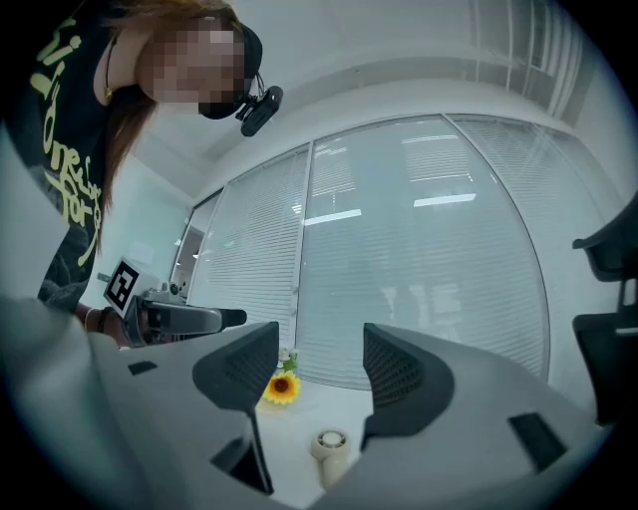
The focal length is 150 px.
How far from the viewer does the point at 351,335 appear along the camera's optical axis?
52.8cm

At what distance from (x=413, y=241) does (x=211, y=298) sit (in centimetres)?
126.8

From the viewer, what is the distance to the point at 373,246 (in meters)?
0.621

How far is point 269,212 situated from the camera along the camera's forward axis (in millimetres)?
997

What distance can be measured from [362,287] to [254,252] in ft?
2.231

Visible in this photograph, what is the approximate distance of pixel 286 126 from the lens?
1.589 m

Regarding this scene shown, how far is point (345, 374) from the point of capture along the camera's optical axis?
0.476m

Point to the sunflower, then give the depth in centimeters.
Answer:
(281,387), 29.4 centimeters

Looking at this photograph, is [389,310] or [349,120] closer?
[389,310]

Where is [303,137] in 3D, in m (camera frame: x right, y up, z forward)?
(-0.160, 1.097, 1.229)

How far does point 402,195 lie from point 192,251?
2719mm

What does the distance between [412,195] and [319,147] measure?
867mm

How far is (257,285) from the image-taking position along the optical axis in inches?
31.30

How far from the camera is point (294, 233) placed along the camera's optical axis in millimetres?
824

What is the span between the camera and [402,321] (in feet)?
1.553

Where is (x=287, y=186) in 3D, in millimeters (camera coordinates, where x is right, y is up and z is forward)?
(-239, 484, 1036)

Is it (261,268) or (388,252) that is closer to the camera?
(388,252)

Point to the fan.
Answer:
(329, 450)

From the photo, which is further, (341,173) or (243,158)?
(243,158)
